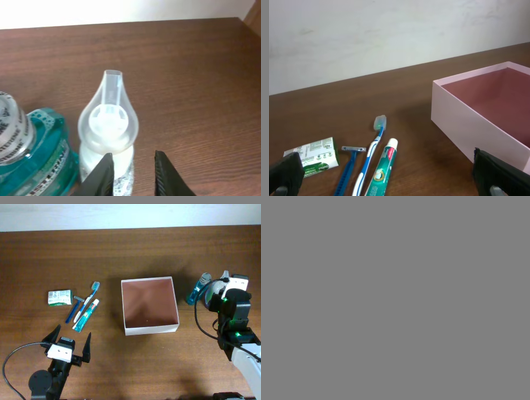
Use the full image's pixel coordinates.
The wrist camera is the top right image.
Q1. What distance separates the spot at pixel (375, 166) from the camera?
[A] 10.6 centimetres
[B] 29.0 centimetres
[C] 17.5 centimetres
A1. B

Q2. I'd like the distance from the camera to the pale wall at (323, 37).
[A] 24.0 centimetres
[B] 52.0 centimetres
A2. B

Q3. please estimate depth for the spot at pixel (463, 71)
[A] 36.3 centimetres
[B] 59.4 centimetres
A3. B

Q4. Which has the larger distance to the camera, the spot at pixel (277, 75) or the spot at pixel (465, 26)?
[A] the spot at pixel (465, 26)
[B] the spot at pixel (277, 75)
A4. A

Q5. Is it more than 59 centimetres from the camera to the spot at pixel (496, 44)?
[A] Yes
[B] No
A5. A

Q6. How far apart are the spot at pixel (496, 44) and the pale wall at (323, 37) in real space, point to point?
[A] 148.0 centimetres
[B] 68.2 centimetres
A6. B

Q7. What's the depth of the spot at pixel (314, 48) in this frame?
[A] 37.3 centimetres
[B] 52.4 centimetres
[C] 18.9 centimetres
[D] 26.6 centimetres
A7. B

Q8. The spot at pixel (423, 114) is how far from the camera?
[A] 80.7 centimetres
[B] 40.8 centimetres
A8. B

